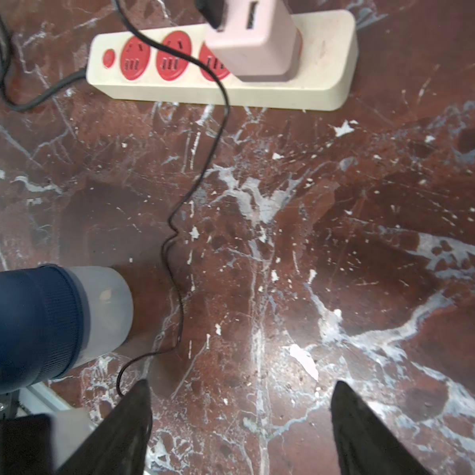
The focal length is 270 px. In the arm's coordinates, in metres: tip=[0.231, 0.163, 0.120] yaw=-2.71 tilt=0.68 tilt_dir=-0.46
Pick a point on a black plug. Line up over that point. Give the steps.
Black plug: at (214, 20)
Going straight down, the gripper lands at: (310, 320)
Error right in the image ≈ -0.027 m
Error up in the image ≈ 0.156 m
Image right, in the arm's axes = (cos(yaw), sin(yaw)) = (cos(-2.71), sin(-2.71)) = (-0.908, -0.418)
Image up, in the arm's axes = (-sin(yaw), cos(yaw)) = (0.418, -0.908)
Move = error right × image right + error up × image up = -0.027 × (-0.908, -0.418) + 0.156 × (0.418, -0.908) = (0.090, -0.130) m
Goal = tip + move = (0.231, 0.163) + (0.090, -0.130) = (0.321, 0.033) m
Length of the move = √(0.090² + (-0.130)²) = 0.158 m
Lined up to begin with (within 0.02 m)? 0.158 ≥ 0.02, so no
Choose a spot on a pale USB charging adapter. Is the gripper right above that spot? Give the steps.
Pale USB charging adapter: at (253, 40)
Going straight down, the gripper lands at: (310, 320)
Error right in the image ≈ -0.010 m
Error up in the image ≈ 0.146 m
Image right, in the arm's axes = (cos(yaw), sin(yaw)) = (cos(-2.71), sin(-2.71)) = (-0.908, -0.418)
Image up, in the arm's axes = (-sin(yaw), cos(yaw)) = (0.418, -0.908)
Move = error right × image right + error up × image up = -0.010 × (-0.908, -0.418) + 0.146 × (0.418, -0.908) = (0.070, -0.128) m
Goal = tip + move = (0.231, 0.163) + (0.070, -0.128) = (0.301, 0.035) m
Length of the move = √(0.070² + (-0.128)²) = 0.146 m
Lined up (within 0.02 m)? 0.146 ≥ 0.02, so no
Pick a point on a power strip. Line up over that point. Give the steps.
Power strip: at (124, 70)
Going straight down, the gripper lands at: (310, 320)
Error right in the image ≈ -0.157 m
Error up in the image ≈ 0.201 m
Image right, in the arm's axes = (cos(yaw), sin(yaw)) = (cos(-2.71), sin(-2.71)) = (-0.908, -0.418)
Image up, in the arm's axes = (-sin(yaw), cos(yaw)) = (0.418, -0.908)
Move = error right × image right + error up × image up = -0.157 × (-0.908, -0.418) + 0.201 × (0.418, -0.908) = (0.227, -0.117) m
Goal = tip + move = (0.231, 0.163) + (0.227, -0.117) = (0.458, 0.046) m
Length of the move = √(0.227² + (-0.117)²) = 0.255 m
Lined up to begin with (within 0.02 m)? 0.255 ≥ 0.02, so no
